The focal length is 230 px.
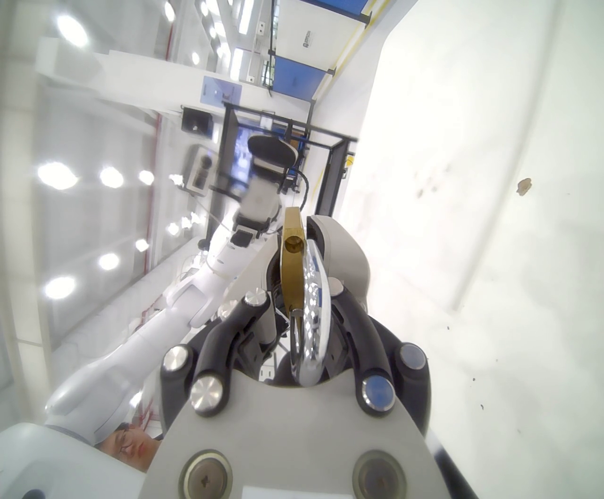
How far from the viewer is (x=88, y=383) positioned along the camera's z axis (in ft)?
1.253

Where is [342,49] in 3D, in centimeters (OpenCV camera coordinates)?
(52.3, -231.7, 264.2)

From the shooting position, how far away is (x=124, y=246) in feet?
15.374

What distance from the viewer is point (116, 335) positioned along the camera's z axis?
434.0cm

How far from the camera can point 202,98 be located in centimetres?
337.2

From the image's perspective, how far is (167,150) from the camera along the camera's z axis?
4794 mm

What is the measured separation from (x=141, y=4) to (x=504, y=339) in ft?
18.877

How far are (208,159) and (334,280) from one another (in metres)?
0.287

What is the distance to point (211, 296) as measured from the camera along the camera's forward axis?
490 millimetres

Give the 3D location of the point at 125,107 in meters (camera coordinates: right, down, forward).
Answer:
(-3.160, -2.440, 3.912)

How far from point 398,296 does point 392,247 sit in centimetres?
7.3

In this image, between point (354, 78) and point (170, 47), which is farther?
point (170, 47)

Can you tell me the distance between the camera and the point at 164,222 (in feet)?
17.715

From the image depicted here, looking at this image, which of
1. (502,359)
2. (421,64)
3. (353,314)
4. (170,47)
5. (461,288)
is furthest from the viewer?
(170,47)

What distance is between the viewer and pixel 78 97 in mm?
3180

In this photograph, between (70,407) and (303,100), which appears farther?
(303,100)

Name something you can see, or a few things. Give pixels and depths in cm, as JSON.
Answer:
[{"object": "brass padlock", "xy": [293, 265], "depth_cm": 10.4}]

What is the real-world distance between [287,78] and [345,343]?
13.162ft
